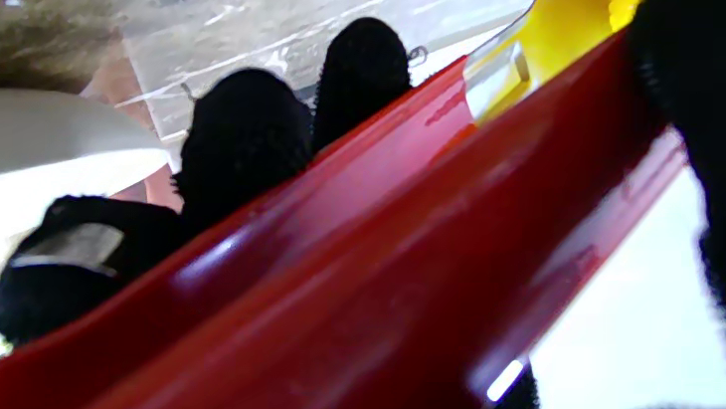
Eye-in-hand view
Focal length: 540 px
Relative to the camera, the point at column 280, row 29 sits at a depth of 23.3 cm.
As the crow flies, the point at column 75, row 42 to the point at column 583, row 321 is 60.2 cm.
The range from the camera to the point at column 75, row 42 is 16.1 cm.
Between the point at column 583, row 321 and the point at column 0, row 50, the more distant from the lens is the point at column 583, row 321.
In camera coordinates, the point at column 585, row 403 has a depth of 64.4 cm.
From the viewpoint of this photo, the point at column 625, row 300 is 62.6 cm away.
